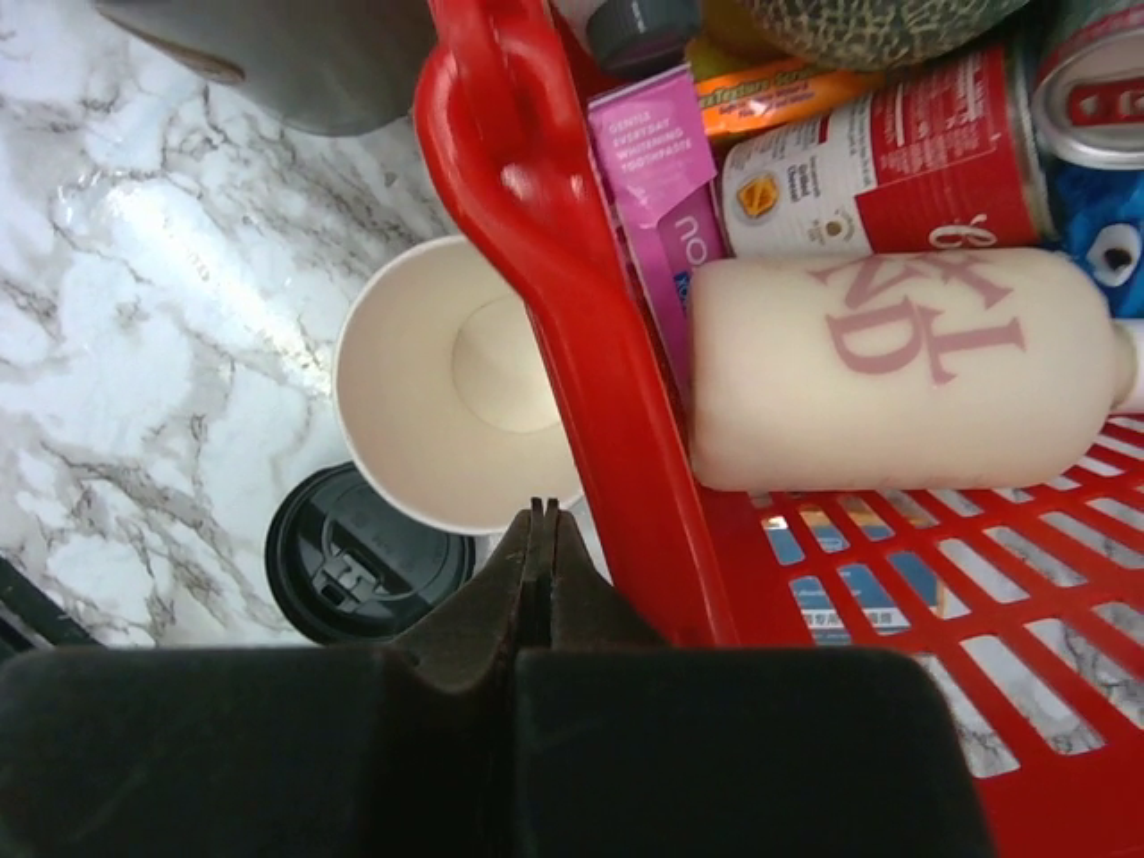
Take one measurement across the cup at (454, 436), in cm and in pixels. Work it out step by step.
True size ~ 8.6 cm
Edge pixels: (397, 257), (486, 533)
Size in the image = sqrt((486 - 397)**2 + (533 - 257)**2) = 290 px
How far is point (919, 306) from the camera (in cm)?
19.7
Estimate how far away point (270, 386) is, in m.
0.336
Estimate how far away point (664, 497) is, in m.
0.104
